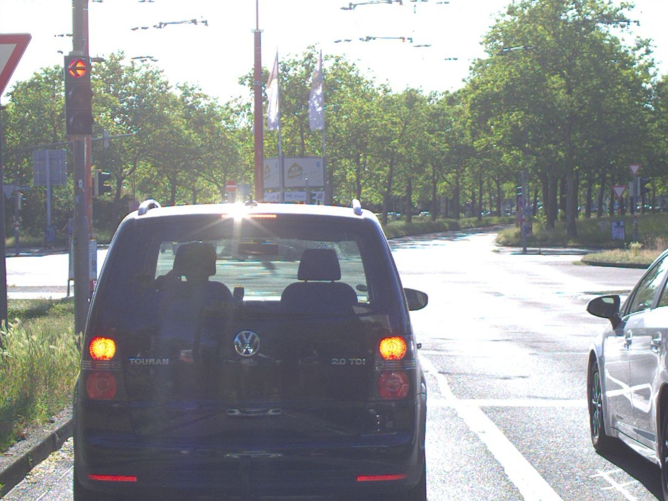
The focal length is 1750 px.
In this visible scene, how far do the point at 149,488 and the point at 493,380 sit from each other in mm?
9648

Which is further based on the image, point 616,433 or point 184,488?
point 616,433

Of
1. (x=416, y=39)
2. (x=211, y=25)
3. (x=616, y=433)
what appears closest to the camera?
(x=616, y=433)

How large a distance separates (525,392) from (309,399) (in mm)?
8400

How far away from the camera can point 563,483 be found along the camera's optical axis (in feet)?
34.2

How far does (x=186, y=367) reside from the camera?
26.3 ft

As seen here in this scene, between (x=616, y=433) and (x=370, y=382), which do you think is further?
(x=616, y=433)

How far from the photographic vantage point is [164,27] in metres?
33.3

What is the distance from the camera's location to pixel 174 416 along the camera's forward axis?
26.4 ft

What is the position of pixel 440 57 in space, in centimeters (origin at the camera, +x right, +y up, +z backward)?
(248, 447, -4088)

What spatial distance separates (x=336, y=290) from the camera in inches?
316

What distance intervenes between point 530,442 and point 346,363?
475cm

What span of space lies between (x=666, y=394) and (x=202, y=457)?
2.92 m

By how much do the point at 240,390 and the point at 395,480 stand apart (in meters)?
0.81

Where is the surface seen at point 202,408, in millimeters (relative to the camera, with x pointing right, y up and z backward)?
(-597, -713, -7984)

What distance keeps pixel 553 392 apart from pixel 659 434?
623cm

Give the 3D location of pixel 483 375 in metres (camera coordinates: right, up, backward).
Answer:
(1.55, -1.28, -18.10)

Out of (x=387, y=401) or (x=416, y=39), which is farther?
(x=416, y=39)

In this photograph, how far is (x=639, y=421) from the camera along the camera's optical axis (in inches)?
423

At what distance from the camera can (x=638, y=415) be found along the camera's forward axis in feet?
35.0

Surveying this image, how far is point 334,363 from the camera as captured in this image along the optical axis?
7917mm

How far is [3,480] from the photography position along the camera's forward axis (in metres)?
9.66

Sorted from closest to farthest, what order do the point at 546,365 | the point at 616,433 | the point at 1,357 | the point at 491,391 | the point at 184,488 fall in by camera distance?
the point at 184,488 → the point at 616,433 → the point at 1,357 → the point at 491,391 → the point at 546,365
